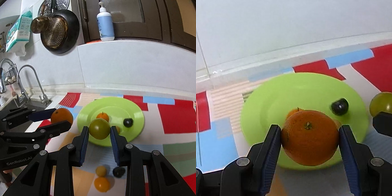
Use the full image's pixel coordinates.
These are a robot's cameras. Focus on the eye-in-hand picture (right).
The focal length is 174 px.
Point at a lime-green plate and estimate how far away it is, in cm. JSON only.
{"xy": [283, 96], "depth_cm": 33.6}
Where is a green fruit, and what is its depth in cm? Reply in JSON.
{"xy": [385, 104], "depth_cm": 14.1}
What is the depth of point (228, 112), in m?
0.307
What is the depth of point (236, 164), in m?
0.075
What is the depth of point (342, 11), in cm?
39.5
